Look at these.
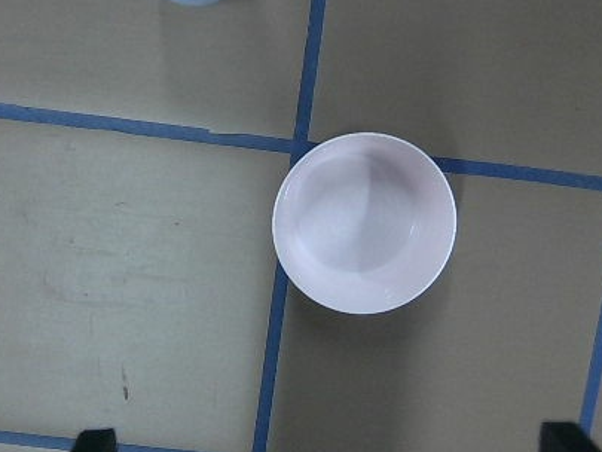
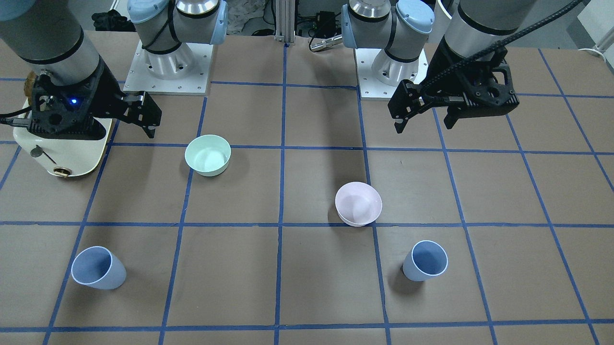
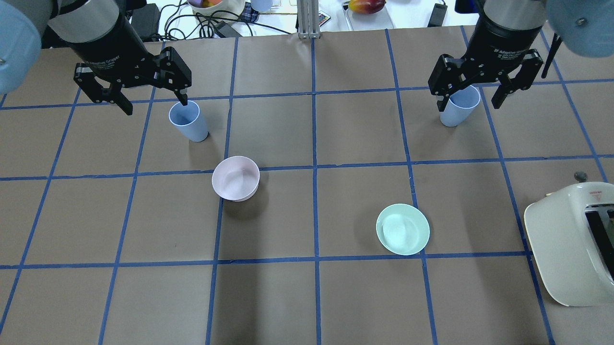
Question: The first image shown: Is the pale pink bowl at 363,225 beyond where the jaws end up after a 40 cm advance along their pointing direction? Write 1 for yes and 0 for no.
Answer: 0

